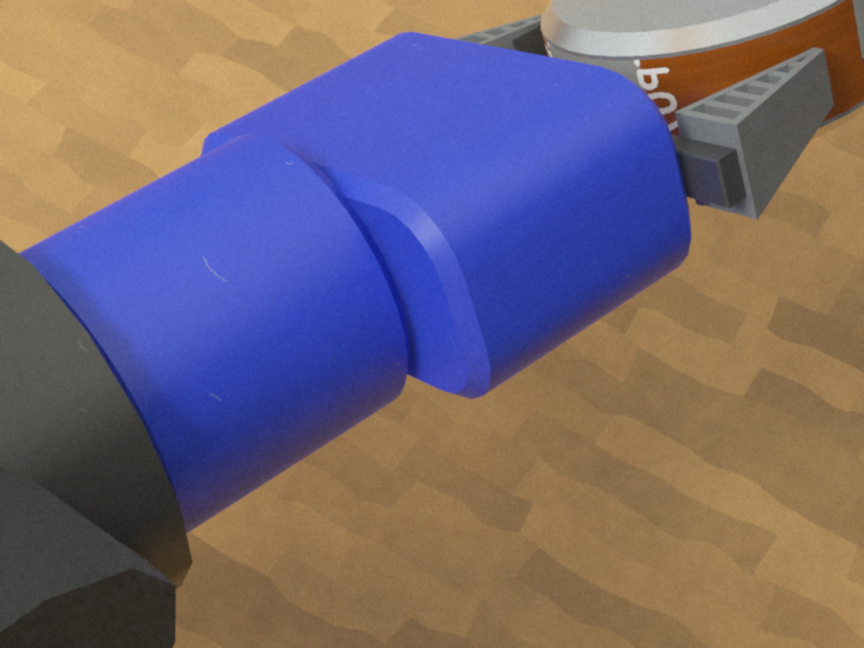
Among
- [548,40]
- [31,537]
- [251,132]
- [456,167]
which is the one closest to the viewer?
[31,537]

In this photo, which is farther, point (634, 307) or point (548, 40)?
point (634, 307)

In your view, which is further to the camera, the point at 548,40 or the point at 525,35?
the point at 525,35

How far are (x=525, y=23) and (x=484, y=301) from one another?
0.449ft

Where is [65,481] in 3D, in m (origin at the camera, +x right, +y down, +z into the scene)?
(-0.065, 0.028, 0.300)

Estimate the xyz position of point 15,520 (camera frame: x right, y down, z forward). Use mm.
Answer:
(-69, 33, 284)

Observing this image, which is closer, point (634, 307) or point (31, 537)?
point (31, 537)

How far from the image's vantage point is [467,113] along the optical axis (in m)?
0.354

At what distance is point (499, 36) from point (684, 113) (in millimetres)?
92

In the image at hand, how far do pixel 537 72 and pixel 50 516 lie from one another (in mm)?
143

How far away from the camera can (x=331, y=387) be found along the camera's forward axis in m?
0.339

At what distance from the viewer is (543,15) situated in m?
0.425

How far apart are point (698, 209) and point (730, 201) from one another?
0.220 meters

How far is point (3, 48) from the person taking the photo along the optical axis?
1.972ft

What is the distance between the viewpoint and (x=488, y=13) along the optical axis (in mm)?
605

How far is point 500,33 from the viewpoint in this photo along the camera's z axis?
0.444 meters

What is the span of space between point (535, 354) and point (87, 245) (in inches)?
3.61

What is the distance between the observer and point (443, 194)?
329 millimetres

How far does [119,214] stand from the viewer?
0.337 metres

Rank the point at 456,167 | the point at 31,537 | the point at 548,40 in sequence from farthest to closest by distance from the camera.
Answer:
the point at 548,40 → the point at 456,167 → the point at 31,537

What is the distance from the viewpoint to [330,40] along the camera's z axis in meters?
0.601

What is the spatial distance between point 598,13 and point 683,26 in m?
0.029

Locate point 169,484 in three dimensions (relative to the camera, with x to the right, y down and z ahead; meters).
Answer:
(-0.048, 0.029, 0.312)
